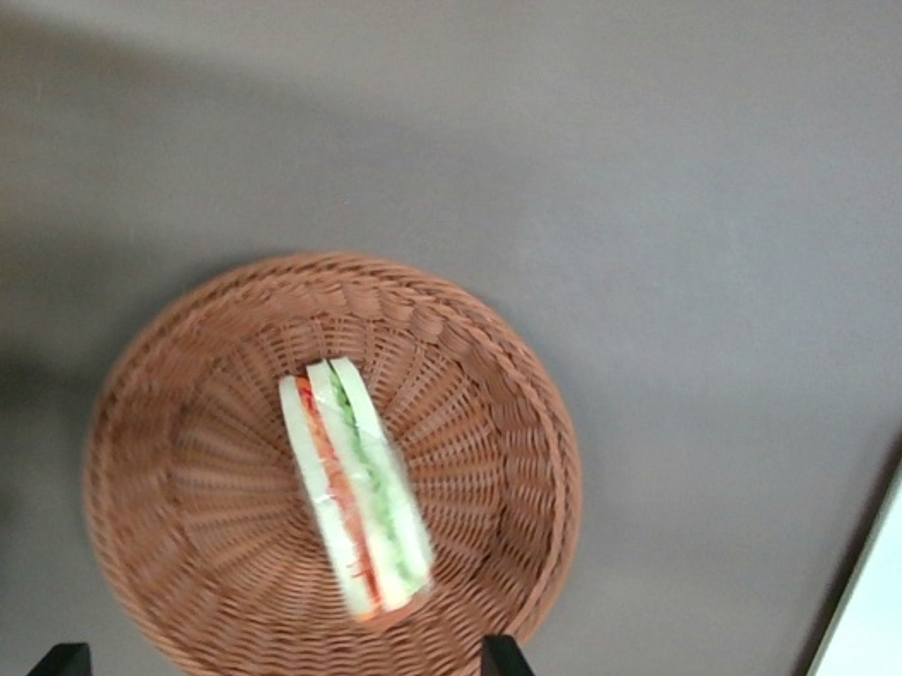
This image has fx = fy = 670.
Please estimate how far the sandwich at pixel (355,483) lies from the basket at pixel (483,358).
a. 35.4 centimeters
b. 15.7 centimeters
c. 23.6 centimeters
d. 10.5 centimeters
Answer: d
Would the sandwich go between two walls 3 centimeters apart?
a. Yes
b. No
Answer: b
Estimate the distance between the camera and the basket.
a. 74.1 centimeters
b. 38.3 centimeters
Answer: b
